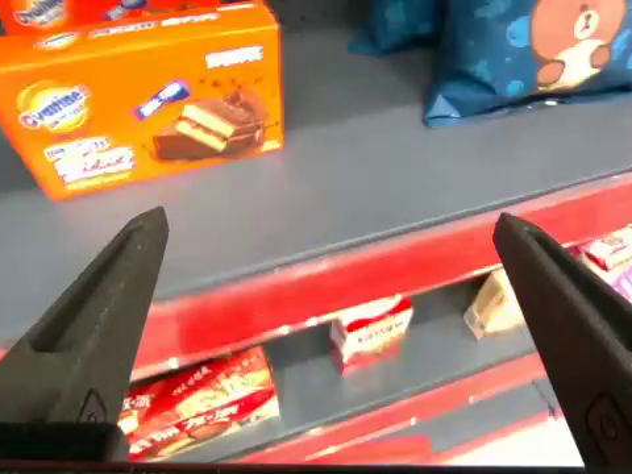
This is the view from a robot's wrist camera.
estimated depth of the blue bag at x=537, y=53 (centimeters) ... 33
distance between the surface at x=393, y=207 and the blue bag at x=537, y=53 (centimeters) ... 16
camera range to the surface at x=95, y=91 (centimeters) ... 26
